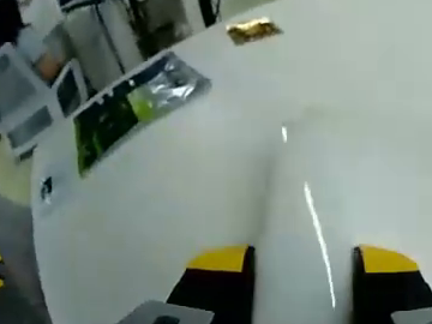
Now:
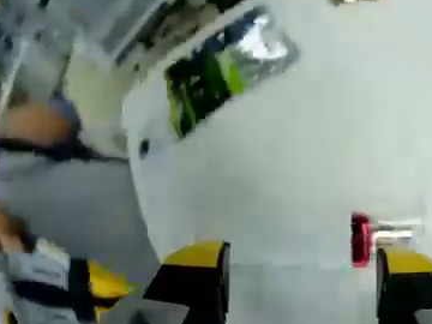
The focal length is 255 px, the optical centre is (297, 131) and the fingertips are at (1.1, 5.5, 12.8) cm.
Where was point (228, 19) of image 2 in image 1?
[138, 70]
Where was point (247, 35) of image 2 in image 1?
[157, 76]
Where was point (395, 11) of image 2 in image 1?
[298, 42]
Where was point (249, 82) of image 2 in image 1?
[158, 113]
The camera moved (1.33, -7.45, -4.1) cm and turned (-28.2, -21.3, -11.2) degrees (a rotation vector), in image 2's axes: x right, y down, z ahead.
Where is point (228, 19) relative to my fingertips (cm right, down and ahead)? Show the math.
In image 1: (138, 70)
Lens distortion: noticeable, but triangulation still works here
Corrected for the turn = (138, 70) rotated by (28.2, 21.3, 11.2) degrees = (252, -99)
Shift in y = -99 − 19 = -118 px
Pixels from centre = -99 − 131 = -230 px
Depth = (focal length × move down − pixels from centre × move ahead) / shift = (255 × (-7.45) − (-230) × (-4.1)) / (-118) = (-1899.75 − 943) / (-118) = -2842.75 / (-118) = 24.1 cm
Right of the camera ≈ -7.2 cm
Down from the camera ≈ -11.6 cm
From the fingertips = (right, down, depth) − fingertips = (-7.2, -11.6, 24.1) − (1.1, 5.5, 12.8) = (-8.3, -17.1, 11.3) cm
Between the fingers? no
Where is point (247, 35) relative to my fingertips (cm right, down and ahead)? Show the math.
In image 1: (157, 76)
Lens distortion: noticeable, but triangulation still works here
Corrected for the turn = (157, 76) rotated by (28.2, 21.3, 11.2) degrees = (271, -90)
Shift in y = -90 − 35 = -125 px
Pixels from centre = -90 − 131 = -221 px
Depth = (focal length × move down − pixels from centre × move ahead) / shift = (255 × (-7.45) − (-221) × (-4.1)) / (-125) = (-1899.75 − 906.1) / (-125) = -2805.85 / (-125) = 22.4 cm
Right of the camera ≈ -4.7 cm
Down from the camera ≈ -9.0 cm
From the fingertips = (right, down, depth) − fingertips = (-4.7, -9.0, 22.4) − (1.1, 5.5, 12.8) = (-5.8, -14.5, 9.6) cm
Between the fingers? no
